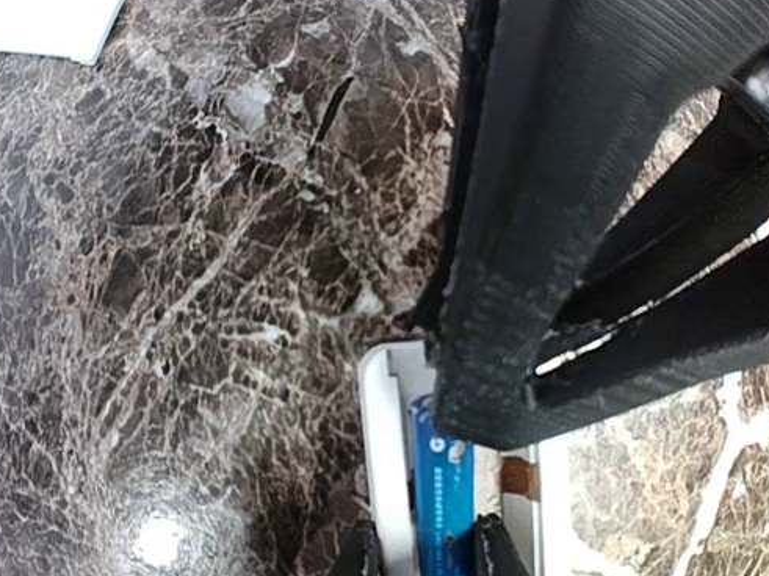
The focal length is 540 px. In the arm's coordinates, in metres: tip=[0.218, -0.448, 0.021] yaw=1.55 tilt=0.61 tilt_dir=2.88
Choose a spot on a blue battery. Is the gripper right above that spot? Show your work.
Blue battery: at (445, 460)
Spot straight below the gripper: (419, 522)
Error right in the image ≈ 0.001 m
Error up in the image ≈ 0.019 m
Image right, in the arm's axes = (cos(yaw), sin(yaw)) = (cos(1.55), sin(1.55)) = (0.021, 1.000)
Image up, in the arm's axes = (-sin(yaw), cos(yaw)) = (-1.000, 0.021)
Move = error right · image right + error up · image up = 0.001 · (0.021, 1.000) + 0.019 · (-1.000, 0.021) = (-0.019, 0.001) m
New position = tip + move = (0.218, -0.448) + (-0.019, 0.001) = (0.199, -0.447) m
Length of the move = √((-0.019)² + 0.001²) = 0.019 m
Lined up (within 0.02 m)? 0.019 < 0.02, so yes
